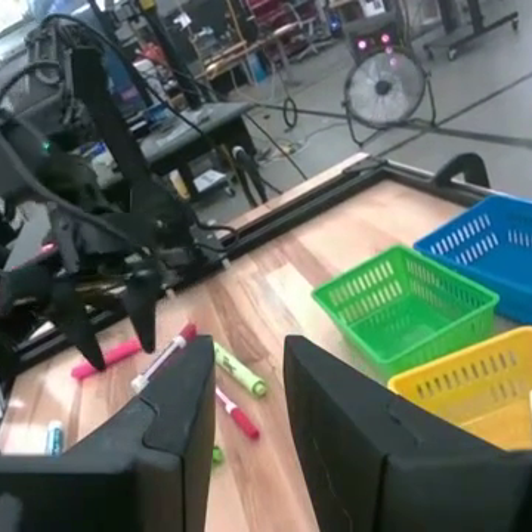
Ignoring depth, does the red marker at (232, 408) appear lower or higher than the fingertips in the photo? lower
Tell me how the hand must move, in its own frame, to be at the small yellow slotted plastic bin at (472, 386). 7.6 in right, then 6.1 in down, then 8.4 in forward
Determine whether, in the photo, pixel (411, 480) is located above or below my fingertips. below
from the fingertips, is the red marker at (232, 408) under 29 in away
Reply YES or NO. YES
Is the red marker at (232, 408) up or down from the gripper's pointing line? down
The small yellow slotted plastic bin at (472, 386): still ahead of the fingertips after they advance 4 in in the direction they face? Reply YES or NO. YES
